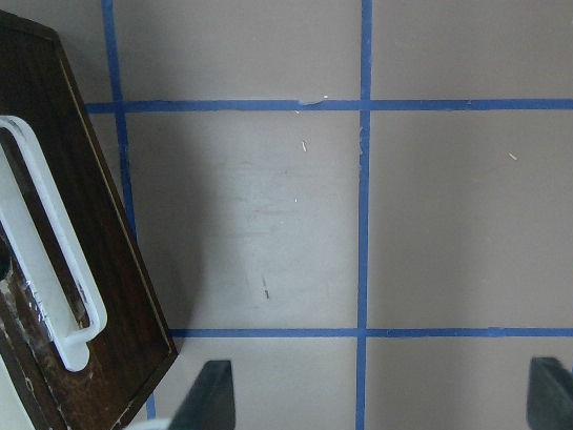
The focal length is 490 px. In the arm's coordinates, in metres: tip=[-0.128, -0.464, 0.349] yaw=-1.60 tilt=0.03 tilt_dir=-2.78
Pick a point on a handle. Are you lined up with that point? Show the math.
Handle: pixel (68, 336)
Spot straight below the gripper: (360, 209)
Error right in the image ≈ -0.211 m
Error up in the image ≈ -0.064 m
Image right, in the arm's axes = (cos(yaw), sin(yaw)) = (cos(-1.60), sin(-1.60)) = (-0.029, -1.000)
Image up, in the arm's axes = (-sin(yaw), cos(yaw)) = (1.000, -0.029)
Move = error right × image right + error up × image up = -0.211 × (-0.029, -1.000) + (-0.064) × (1.000, -0.029) = (-0.058, 0.213) m
Target = tip + move = (-0.128, -0.464) + (-0.058, 0.213) = (-0.186, -0.251) m
Length of the move = √((-0.058)² + 0.213²) = 0.221 m
Lined up (within 0.02 m)? 0.221 ≥ 0.02, so no
